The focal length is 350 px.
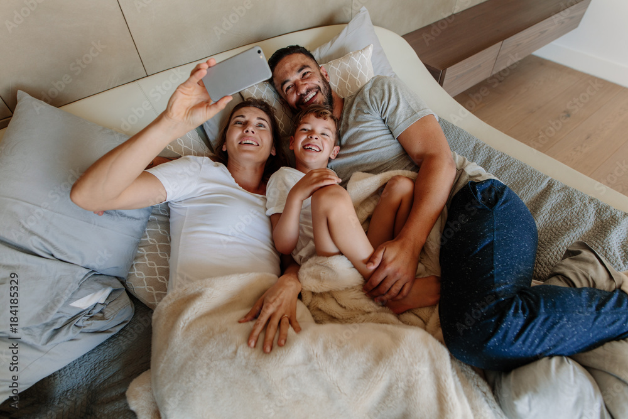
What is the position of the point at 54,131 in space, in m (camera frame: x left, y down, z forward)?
(0.80, -0.24, 1.06)

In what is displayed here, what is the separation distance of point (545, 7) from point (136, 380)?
133 inches

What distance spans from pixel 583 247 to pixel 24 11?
1.89 m

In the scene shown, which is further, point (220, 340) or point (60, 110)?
point (60, 110)

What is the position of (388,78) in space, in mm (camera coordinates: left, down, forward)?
(-296, -522, 1375)

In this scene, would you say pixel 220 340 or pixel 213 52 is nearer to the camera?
pixel 220 340

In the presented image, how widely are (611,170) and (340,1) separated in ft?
6.49

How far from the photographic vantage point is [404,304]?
96 centimetres

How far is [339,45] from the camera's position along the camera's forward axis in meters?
1.77

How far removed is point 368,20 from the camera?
1828mm

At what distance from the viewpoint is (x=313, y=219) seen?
1.01 metres

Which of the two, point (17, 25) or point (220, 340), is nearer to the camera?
point (220, 340)

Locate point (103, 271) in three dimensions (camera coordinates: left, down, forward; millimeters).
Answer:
(645, 189, 1062)

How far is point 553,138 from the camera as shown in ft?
7.93

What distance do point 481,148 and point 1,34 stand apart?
5.91 ft

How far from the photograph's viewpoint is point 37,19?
1187 millimetres

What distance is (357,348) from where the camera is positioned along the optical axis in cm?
79

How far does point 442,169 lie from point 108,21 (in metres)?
1.35

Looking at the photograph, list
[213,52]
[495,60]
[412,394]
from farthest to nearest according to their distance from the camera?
[495,60] > [213,52] > [412,394]

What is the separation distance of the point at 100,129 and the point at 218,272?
2.11 ft

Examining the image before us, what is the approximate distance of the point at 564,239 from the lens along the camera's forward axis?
3.61 feet

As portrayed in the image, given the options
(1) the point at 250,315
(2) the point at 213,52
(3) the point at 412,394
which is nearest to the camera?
(3) the point at 412,394

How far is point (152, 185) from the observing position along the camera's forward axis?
3.30 feet
